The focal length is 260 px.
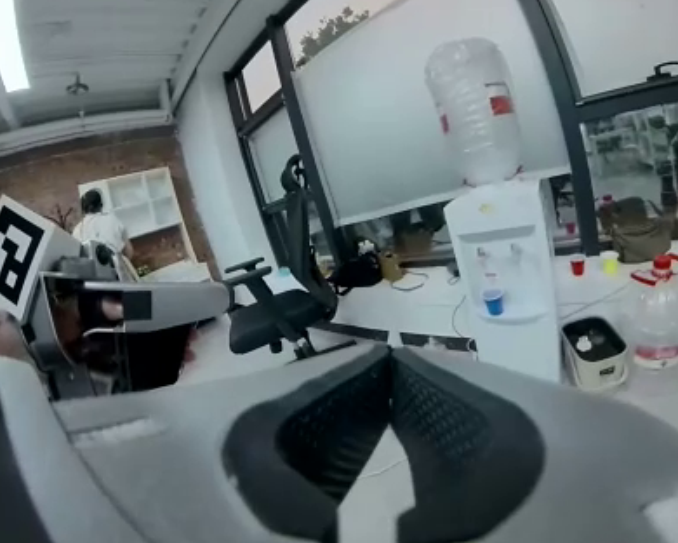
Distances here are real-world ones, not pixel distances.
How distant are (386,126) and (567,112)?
1012 millimetres

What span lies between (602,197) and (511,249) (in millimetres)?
730

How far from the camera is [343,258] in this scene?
6.970 feet

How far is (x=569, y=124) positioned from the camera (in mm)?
735

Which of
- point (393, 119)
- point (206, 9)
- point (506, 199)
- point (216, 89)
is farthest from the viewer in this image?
point (216, 89)

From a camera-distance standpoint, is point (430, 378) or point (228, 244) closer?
point (430, 378)

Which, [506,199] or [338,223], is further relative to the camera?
[338,223]

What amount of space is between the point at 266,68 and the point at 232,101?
0.626m

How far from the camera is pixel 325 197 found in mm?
2008

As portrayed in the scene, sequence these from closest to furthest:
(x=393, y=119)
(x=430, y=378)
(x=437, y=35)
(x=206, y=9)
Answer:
(x=430, y=378)
(x=437, y=35)
(x=393, y=119)
(x=206, y=9)

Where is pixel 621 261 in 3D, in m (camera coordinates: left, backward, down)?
(-1.147, -0.724, 0.020)

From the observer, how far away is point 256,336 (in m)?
1.232

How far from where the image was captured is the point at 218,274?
3.521 metres

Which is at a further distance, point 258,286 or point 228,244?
point 228,244

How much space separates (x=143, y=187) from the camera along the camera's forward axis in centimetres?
266.4

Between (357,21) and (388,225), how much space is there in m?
1.426

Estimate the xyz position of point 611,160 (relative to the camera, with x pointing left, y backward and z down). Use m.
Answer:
(-1.206, -0.727, -0.445)

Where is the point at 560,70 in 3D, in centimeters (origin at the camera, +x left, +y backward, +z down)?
(-91.2, -65.4, -81.7)

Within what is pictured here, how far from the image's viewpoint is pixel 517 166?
0.656 m

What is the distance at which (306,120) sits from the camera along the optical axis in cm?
185.5

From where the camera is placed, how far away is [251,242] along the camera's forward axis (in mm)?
2657

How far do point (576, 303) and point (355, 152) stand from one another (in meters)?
1.556

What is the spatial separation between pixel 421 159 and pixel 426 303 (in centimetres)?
82.6
